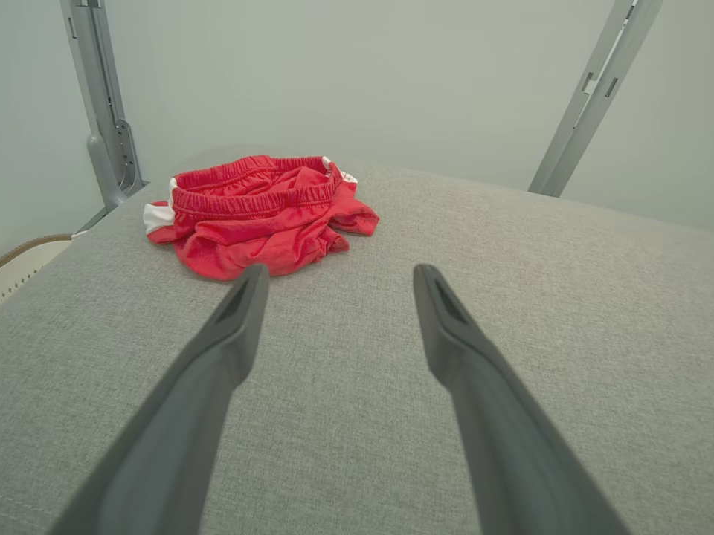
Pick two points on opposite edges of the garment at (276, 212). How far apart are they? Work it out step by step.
True size ≈ 20.7 cm
Endpoints: (157, 243), (354, 193)
Apparent size = sqrt((354 - 157)^2 + (243 - 193)^2) = 203 px
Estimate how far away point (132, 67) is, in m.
0.81
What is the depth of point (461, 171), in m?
0.82
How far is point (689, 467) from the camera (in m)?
0.22
